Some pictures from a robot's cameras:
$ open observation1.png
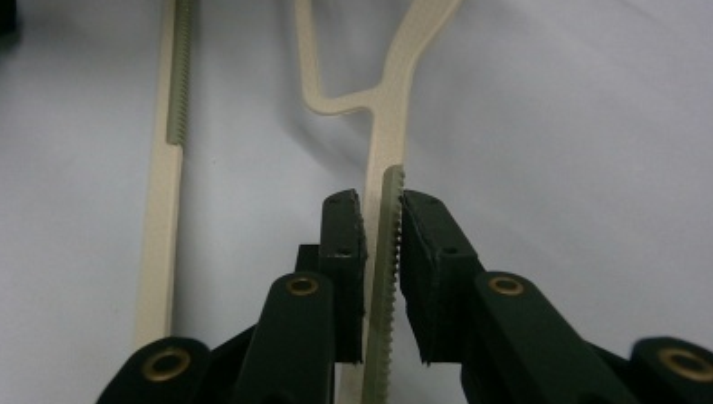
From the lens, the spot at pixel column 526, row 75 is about 0.167 m away.
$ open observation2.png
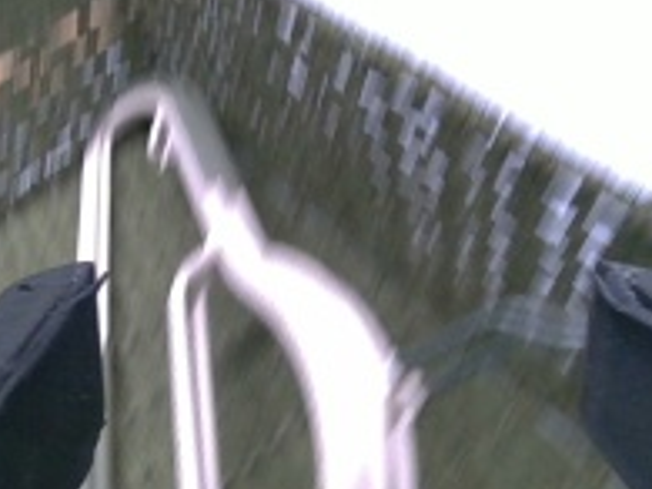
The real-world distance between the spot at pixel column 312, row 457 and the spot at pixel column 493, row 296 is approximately 0.082 m.
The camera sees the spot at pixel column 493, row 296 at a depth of 0.232 m.
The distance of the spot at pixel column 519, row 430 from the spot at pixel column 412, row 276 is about 0.065 m.
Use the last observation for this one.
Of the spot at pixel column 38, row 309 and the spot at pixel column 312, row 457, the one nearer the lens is the spot at pixel column 38, row 309.
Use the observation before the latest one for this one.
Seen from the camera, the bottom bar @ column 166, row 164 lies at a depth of 0.137 m.
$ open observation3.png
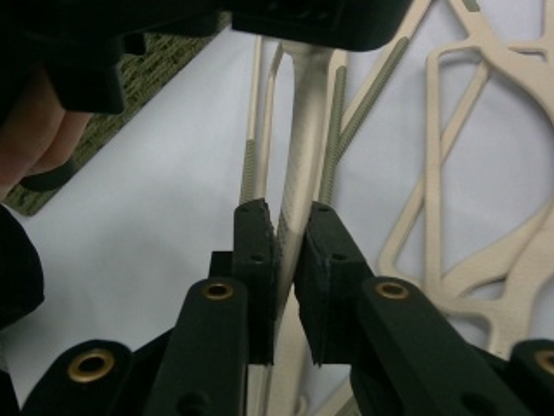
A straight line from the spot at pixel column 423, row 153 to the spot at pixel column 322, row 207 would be 0.110 m long.
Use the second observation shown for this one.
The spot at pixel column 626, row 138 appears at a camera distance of 0.316 m.
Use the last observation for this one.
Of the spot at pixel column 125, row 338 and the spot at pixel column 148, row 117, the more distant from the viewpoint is the spot at pixel column 148, row 117.
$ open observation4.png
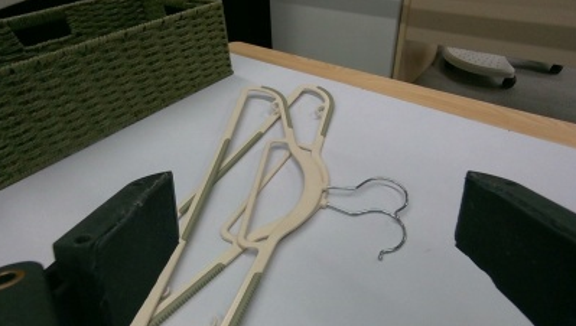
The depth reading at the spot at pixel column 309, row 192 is 0.314 m.
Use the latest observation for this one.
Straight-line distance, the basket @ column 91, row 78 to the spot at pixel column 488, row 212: 0.438 m.
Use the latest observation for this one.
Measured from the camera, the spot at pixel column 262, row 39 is 1.578 m away.
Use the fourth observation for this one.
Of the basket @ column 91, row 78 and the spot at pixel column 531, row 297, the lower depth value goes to the spot at pixel column 531, row 297.
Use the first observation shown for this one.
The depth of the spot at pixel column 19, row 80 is 0.149 m.
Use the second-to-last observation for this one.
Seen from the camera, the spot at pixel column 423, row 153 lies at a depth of 0.197 m.
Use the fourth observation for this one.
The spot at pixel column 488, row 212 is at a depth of 0.085 m.
